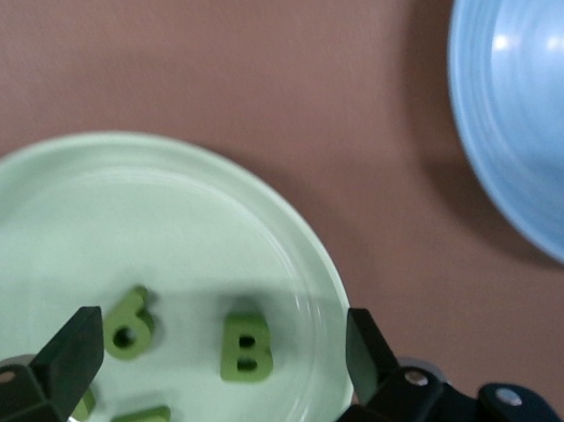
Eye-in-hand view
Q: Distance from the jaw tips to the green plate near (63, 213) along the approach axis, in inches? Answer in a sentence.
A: The forward offset of the green plate near (63, 213) from the gripper's fingertips along the gripper's pointing direction is 1.1 inches.
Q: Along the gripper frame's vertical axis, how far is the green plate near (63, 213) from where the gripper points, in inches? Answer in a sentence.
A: Relative to where the jaws point in the wrist view, the green plate near (63, 213) is 1.7 inches up.
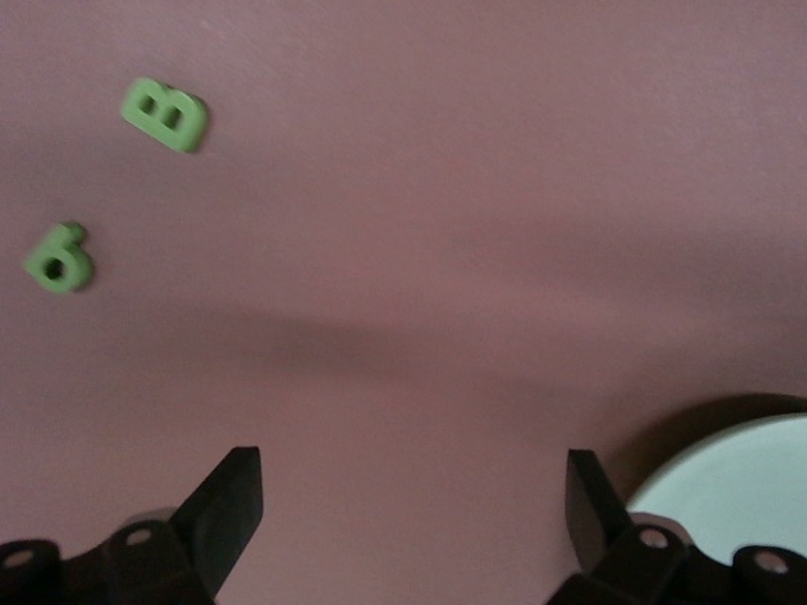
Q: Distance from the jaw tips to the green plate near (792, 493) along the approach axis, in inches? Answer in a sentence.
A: The forward offset of the green plate near (792, 493) from the gripper's fingertips along the gripper's pointing direction is 4.5 inches.
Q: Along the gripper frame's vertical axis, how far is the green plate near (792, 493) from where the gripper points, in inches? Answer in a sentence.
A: Relative to where the jaws point in the wrist view, the green plate near (792, 493) is 2.4 inches down.
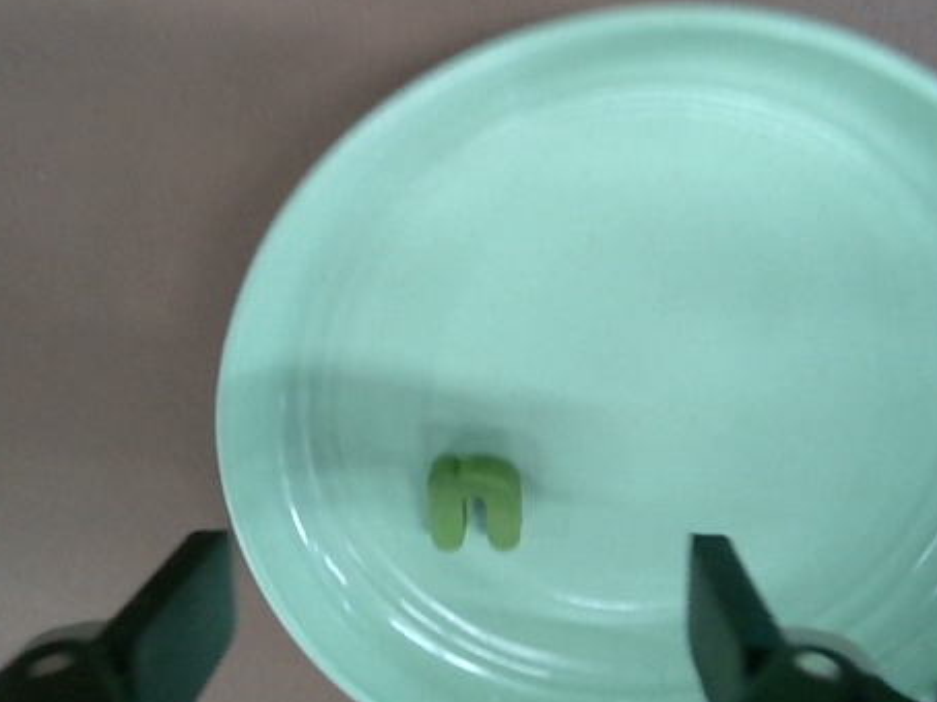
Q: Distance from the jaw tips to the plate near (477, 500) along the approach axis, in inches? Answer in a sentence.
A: The forward offset of the plate near (477, 500) from the gripper's fingertips along the gripper's pointing direction is 1.8 inches.
